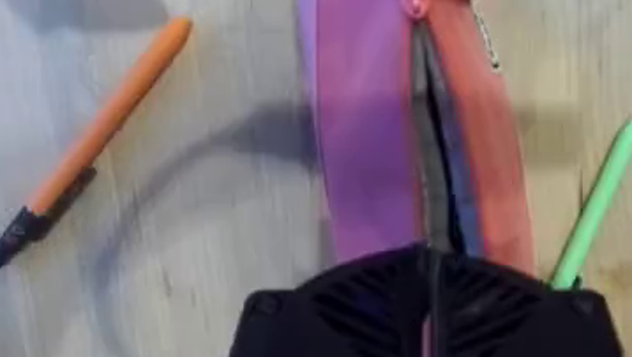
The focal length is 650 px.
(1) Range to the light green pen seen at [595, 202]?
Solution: about 30.8 cm
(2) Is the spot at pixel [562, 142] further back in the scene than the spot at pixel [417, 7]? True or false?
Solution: true
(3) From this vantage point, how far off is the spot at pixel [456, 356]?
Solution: about 14.8 cm
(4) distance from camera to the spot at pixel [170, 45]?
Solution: about 31.0 cm
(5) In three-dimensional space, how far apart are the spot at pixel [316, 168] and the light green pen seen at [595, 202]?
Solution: about 14.0 cm
